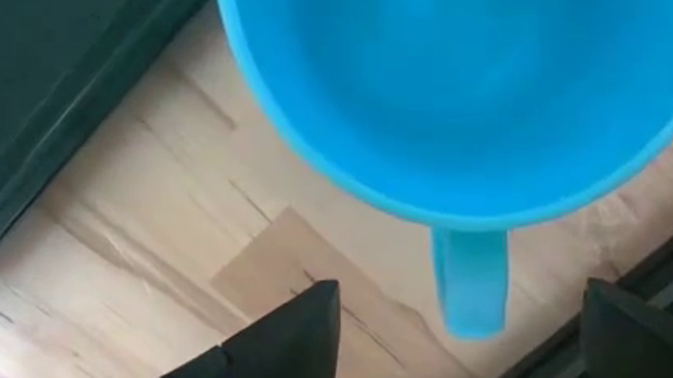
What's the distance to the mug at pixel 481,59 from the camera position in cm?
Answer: about 16 centimetres
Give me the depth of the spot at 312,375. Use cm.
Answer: about 8 centimetres
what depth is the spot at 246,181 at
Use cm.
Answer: about 19 centimetres
